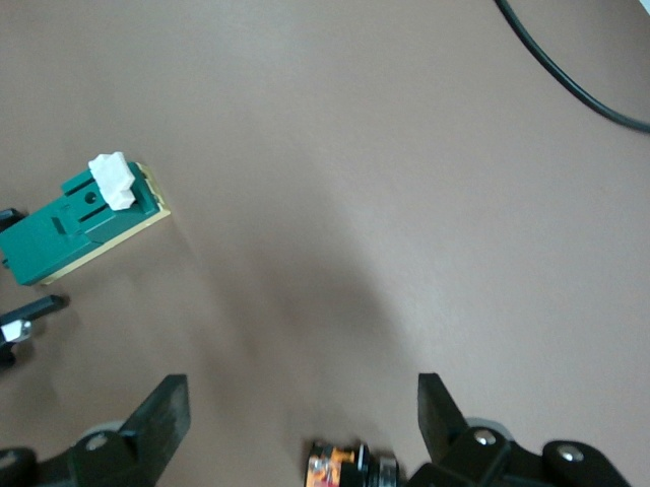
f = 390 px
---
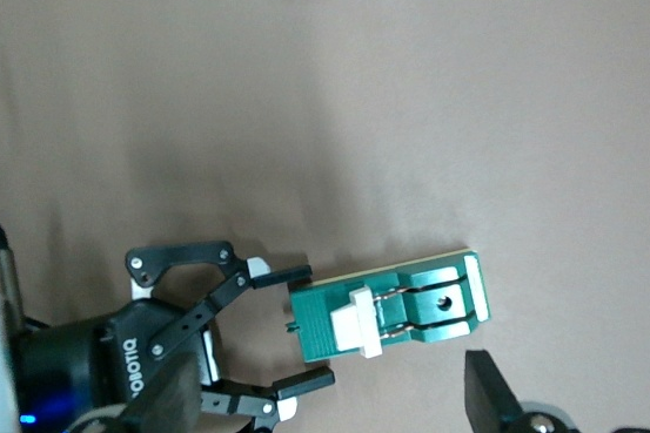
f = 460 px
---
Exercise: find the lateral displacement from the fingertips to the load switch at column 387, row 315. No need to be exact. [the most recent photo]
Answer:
right: 3 cm
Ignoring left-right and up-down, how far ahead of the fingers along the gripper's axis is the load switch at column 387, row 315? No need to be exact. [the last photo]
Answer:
roughly 11 cm
